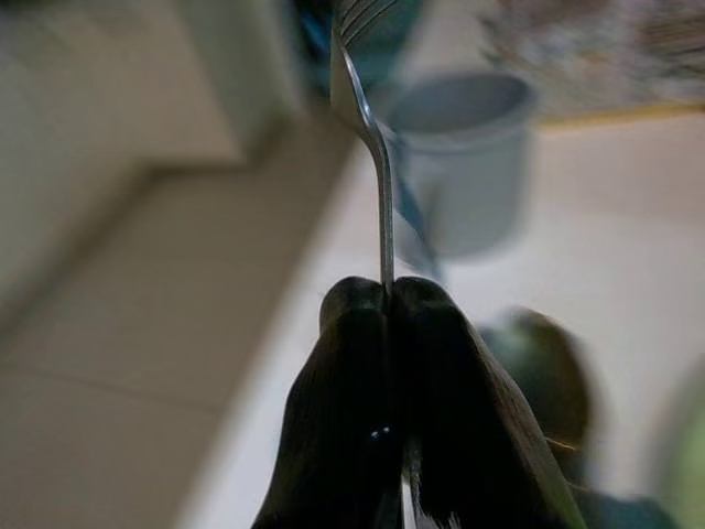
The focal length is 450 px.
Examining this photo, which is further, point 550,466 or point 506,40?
point 506,40

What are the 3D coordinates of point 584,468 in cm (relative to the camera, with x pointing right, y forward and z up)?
(8.5, 16.2, -7.6)

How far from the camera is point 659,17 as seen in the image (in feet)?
0.870

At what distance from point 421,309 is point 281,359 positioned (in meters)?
0.163

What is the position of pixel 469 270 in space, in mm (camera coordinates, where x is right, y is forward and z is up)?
(65, 245, -6)

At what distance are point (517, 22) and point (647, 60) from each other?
0.282 feet

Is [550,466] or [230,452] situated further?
[230,452]

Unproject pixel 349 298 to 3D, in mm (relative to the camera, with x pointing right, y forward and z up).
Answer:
(0, 88, -7)

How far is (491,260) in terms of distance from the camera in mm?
247

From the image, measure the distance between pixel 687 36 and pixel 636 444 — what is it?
0.819ft

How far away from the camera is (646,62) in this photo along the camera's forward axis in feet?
0.932

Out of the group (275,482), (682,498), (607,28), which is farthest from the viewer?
(607,28)

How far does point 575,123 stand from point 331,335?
31.8 cm

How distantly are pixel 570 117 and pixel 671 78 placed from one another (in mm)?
61

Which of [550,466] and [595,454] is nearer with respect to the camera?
[550,466]

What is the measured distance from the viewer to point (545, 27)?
0.281 m

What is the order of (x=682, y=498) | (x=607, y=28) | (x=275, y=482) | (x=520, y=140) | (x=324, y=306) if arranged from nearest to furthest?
(x=275, y=482) → (x=324, y=306) → (x=682, y=498) → (x=520, y=140) → (x=607, y=28)

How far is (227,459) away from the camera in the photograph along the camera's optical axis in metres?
0.196

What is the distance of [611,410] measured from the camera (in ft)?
0.570

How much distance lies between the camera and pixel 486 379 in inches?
2.54

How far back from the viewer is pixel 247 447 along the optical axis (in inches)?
7.81

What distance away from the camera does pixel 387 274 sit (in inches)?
4.59
